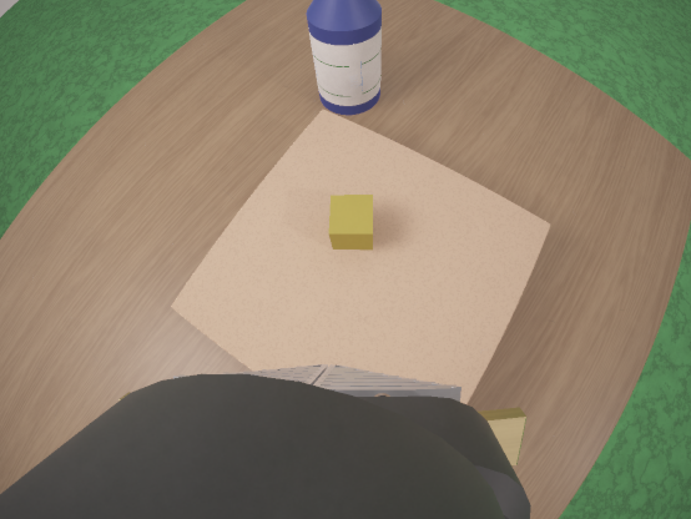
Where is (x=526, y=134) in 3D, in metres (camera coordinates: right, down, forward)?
(0.195, -0.134, 0.362)

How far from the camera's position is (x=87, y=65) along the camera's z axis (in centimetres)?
148.6

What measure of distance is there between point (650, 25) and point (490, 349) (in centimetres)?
247.1

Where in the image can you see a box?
(376, 297)

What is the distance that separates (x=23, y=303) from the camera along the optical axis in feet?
1.101

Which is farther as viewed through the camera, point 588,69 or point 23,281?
point 588,69

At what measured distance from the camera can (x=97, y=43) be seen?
1.551 metres

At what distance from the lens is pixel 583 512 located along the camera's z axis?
757mm

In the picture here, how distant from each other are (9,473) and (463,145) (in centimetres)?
63.2

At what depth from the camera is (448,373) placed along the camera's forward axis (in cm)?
23.3

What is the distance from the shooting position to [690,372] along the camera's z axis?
2.763 feet

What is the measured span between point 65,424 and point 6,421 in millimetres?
109

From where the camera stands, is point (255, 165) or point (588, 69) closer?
point (255, 165)

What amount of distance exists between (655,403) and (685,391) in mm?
148

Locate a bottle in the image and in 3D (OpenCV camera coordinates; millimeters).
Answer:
[346, 39], at (-1, -185, 284)

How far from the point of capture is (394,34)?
42.4cm

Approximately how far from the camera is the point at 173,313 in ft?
1.057

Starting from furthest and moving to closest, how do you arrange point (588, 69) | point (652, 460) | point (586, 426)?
point (588, 69)
point (652, 460)
point (586, 426)

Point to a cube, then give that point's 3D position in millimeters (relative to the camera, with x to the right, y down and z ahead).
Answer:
(351, 221), at (4, -24, 242)

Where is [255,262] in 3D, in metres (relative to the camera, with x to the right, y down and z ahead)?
(-0.064, 0.002, 0.267)
